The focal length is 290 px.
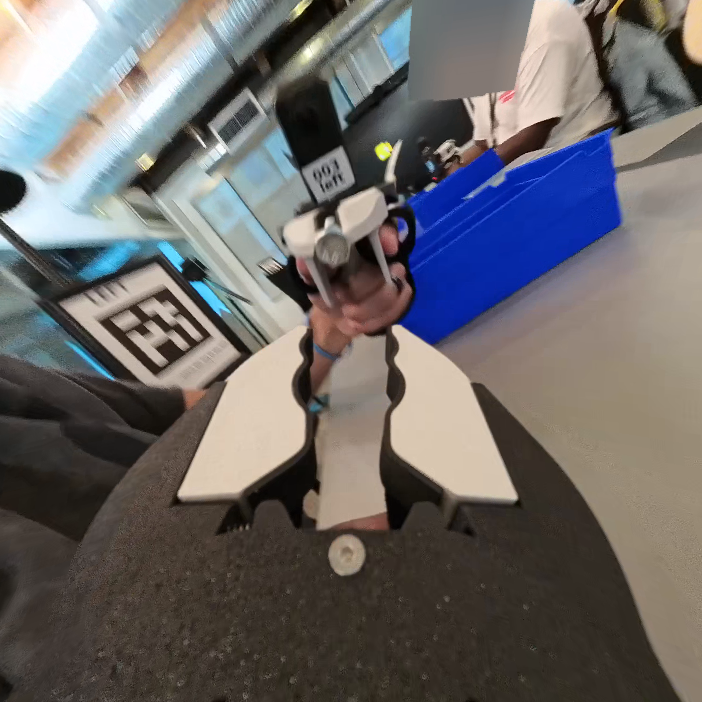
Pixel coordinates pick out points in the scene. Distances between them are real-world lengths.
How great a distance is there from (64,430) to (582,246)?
0.57 metres

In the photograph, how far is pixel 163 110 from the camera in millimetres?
2699

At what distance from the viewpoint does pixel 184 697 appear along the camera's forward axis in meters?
0.04

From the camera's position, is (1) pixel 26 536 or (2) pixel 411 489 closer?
(2) pixel 411 489

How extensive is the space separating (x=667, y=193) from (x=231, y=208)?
5562 millimetres

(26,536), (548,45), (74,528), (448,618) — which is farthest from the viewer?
(548,45)

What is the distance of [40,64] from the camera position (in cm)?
192.4

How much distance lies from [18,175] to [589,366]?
6.611ft

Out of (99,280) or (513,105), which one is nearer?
(99,280)

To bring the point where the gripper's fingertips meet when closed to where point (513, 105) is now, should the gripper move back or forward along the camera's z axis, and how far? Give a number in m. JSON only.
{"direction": "forward", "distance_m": 0.897}

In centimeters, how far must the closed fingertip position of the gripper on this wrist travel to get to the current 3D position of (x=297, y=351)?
4.2

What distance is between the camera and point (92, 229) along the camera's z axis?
3.11 m

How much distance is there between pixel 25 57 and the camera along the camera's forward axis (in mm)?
1914

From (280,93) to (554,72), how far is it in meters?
1.17

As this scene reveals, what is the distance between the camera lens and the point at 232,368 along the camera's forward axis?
27.72 inches

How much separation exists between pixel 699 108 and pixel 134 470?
2.790 ft

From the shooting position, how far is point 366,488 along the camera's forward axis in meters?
0.26

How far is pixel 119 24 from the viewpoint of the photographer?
6.367ft

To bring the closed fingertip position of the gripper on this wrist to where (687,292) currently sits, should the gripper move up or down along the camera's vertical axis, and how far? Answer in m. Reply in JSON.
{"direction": "up", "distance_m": 0.034}

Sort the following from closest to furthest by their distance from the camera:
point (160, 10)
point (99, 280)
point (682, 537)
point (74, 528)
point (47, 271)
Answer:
1. point (682, 537)
2. point (74, 528)
3. point (99, 280)
4. point (47, 271)
5. point (160, 10)

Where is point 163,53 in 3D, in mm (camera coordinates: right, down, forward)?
(-1791, -2846, 2815)

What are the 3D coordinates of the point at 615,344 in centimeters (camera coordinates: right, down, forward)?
(19.7, -0.5, 22.0)

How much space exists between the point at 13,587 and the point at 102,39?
10.450 feet

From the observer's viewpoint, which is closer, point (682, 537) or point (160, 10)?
point (682, 537)

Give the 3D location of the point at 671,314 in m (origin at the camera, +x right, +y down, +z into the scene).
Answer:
(0.229, -0.026, 0.211)

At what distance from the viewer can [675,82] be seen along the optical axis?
873 mm

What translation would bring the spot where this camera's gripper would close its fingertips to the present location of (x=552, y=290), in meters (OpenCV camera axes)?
(0.224, -0.058, 0.184)
